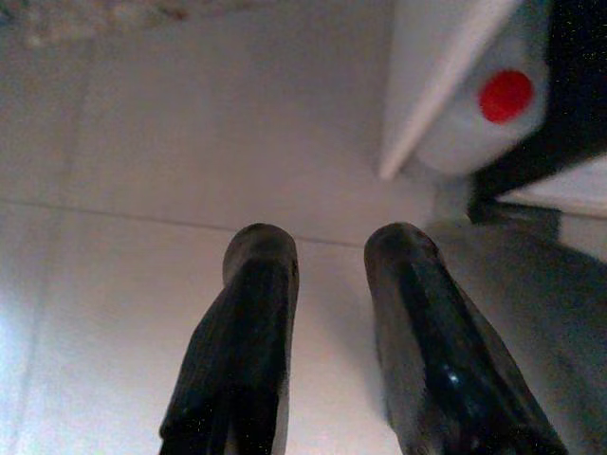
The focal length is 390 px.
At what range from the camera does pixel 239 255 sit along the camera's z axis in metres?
0.085

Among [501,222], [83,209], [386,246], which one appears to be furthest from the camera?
[83,209]

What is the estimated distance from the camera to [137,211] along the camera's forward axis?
0.586 metres

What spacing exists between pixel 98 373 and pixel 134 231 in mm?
214

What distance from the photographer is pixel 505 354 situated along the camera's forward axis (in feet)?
0.207

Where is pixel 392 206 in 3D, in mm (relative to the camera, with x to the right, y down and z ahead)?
(122, -27, 549)

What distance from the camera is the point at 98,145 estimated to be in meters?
0.605

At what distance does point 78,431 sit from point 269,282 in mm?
656

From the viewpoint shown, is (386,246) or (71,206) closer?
(386,246)

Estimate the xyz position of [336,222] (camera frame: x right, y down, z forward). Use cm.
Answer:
(4.3, -0.5, 55.3)

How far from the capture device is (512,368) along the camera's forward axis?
0.203 ft

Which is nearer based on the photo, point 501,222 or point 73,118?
point 501,222

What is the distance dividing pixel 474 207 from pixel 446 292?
0.490 metres

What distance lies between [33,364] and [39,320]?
6.5 cm

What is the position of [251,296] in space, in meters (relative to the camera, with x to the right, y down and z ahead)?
(-0.009, 0.012, 0.066)

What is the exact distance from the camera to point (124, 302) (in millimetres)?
573

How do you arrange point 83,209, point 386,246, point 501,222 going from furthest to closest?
point 83,209
point 501,222
point 386,246

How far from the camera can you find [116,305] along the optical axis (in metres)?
0.574

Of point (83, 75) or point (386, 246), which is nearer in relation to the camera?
point (386, 246)

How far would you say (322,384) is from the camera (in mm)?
530

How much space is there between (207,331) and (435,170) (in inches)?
17.61

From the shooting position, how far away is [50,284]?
589 mm

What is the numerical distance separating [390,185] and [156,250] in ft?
1.171
